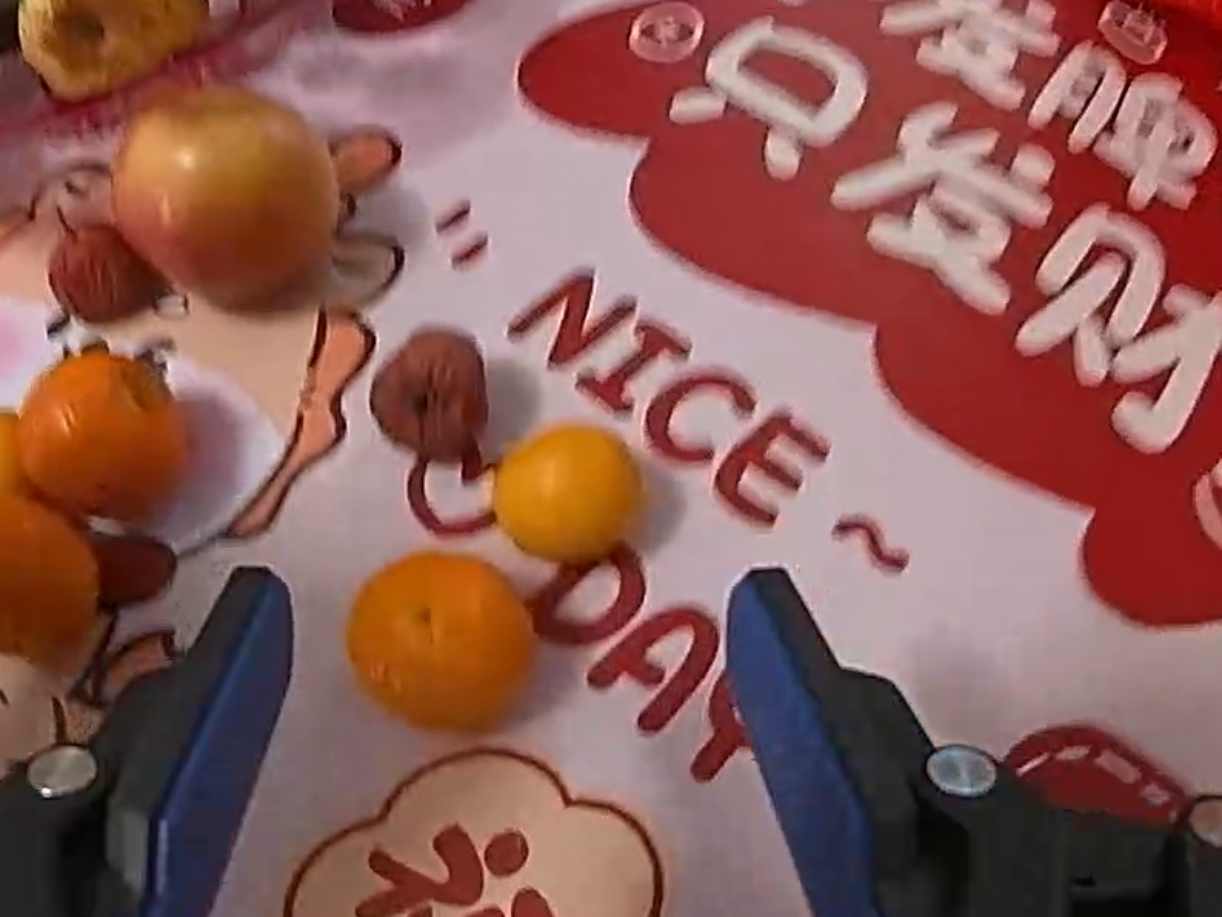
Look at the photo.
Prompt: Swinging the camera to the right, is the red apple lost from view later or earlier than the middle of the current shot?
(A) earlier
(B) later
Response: A

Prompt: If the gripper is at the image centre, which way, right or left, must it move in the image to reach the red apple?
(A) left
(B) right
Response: A

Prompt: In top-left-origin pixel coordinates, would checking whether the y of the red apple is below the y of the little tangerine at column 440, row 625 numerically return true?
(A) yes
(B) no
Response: A

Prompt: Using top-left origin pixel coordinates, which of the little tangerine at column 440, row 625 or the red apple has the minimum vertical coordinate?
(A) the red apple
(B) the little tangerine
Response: A

